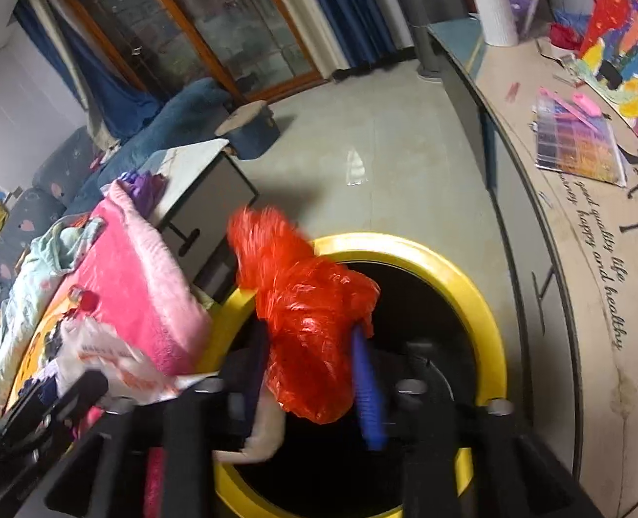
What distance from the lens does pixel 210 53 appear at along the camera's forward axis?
186.5cm

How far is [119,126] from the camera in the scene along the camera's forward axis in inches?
75.87

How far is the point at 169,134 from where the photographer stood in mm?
1557

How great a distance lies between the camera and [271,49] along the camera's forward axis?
1905 mm

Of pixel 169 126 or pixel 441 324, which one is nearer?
pixel 441 324

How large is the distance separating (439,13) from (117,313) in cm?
172.4

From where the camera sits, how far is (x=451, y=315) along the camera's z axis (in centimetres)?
22.2

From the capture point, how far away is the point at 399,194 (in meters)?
1.003

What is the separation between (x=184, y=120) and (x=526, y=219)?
195.9 centimetres

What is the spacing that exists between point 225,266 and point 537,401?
0.978 m

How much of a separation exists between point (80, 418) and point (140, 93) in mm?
2837

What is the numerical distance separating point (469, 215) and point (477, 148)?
0.229 metres

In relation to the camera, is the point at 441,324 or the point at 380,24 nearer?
the point at 441,324

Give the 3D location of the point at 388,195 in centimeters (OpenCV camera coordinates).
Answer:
(24.4, -22.1, 101.8)

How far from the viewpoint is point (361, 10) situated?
4.293 ft

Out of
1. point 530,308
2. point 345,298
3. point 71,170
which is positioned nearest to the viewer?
point 345,298

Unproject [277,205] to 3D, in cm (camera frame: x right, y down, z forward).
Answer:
(-17.7, -22.8, 125.9)

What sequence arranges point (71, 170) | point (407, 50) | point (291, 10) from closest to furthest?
point (291, 10)
point (407, 50)
point (71, 170)

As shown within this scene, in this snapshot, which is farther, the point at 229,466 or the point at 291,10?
the point at 291,10

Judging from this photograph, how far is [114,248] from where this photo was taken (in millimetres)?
430

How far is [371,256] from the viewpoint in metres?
0.265

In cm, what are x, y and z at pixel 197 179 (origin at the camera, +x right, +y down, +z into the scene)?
(-36.4, -23.9, 82.9)

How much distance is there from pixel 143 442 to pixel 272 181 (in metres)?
1.408
